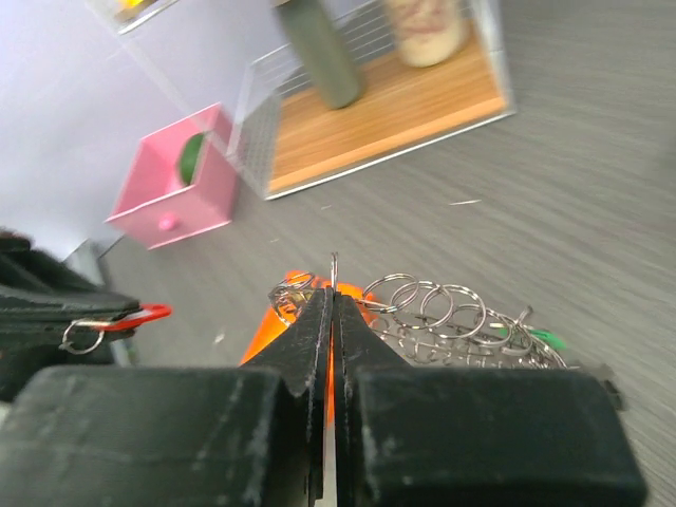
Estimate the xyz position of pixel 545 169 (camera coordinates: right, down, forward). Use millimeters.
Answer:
(187, -76, 373)

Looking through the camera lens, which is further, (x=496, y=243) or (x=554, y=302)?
(x=496, y=243)

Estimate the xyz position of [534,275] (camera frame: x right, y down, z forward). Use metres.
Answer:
(0.156, 0.018, 0.328)

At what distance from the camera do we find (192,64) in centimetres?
64.8

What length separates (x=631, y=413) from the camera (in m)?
0.256

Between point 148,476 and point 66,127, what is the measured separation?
0.719 m

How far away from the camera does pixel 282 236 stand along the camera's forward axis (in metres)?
0.485

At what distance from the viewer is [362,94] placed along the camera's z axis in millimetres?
538

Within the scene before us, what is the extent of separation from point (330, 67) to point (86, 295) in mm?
391

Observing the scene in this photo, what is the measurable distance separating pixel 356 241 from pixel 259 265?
0.123m

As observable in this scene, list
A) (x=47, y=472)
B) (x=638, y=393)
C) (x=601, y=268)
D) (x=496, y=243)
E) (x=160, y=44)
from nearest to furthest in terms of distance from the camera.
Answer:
(x=47, y=472) → (x=638, y=393) → (x=601, y=268) → (x=496, y=243) → (x=160, y=44)

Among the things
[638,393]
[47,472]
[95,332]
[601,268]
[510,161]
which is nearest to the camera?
[47,472]

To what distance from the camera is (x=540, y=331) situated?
30.0 centimetres

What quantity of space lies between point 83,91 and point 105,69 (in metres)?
0.044

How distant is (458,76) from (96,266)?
59.6cm

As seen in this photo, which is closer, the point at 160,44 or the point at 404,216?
the point at 404,216

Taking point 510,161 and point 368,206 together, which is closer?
point 510,161

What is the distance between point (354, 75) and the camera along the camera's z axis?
0.521 metres

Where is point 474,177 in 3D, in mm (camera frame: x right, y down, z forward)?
(132, -73, 404)

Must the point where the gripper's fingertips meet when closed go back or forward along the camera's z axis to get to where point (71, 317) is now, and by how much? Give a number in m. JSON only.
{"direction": "forward", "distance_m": 0.056}

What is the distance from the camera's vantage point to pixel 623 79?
386mm

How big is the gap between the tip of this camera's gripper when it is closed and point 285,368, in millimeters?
70

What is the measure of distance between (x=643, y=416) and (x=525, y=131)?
0.269m

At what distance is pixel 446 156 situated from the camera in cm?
43.5

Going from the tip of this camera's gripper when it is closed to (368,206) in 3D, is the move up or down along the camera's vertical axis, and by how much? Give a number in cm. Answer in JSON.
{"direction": "up", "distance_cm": 6.8}

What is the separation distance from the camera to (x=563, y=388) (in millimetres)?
34

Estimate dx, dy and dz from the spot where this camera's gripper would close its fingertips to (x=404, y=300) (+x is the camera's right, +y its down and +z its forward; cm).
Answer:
(6.1, 2.5, 22.4)
